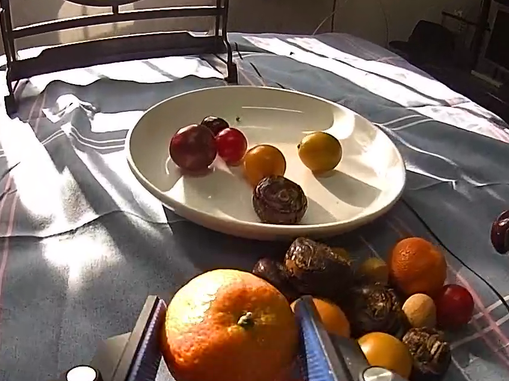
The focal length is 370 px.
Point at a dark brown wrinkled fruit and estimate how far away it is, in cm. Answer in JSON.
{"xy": [280, 202], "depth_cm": 27.5}
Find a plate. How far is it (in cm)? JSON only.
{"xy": [347, 196], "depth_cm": 31.6}
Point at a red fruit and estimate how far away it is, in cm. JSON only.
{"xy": [454, 302], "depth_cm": 20.3}
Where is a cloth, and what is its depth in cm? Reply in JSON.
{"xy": [13, 245], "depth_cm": 25.3}
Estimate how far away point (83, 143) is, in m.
0.366
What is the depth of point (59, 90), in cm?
47.8
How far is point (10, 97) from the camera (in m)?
0.447
